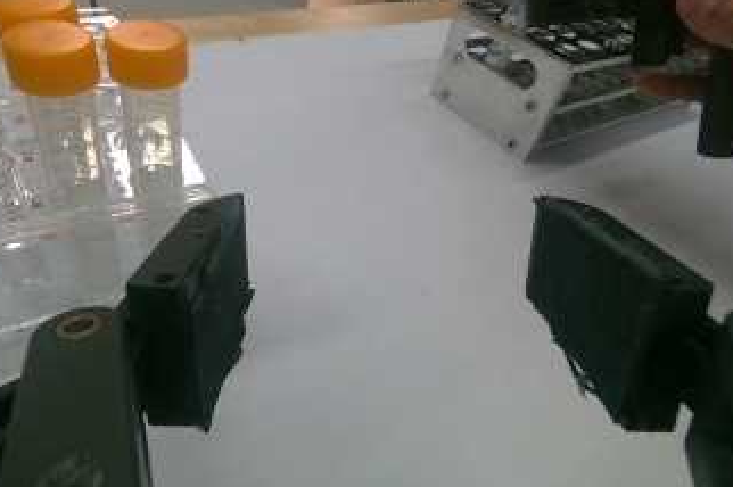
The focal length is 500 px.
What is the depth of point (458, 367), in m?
0.213
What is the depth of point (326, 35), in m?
0.453
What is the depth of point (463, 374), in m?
0.211
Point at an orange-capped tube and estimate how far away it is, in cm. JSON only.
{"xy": [146, 46], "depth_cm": 12.6}
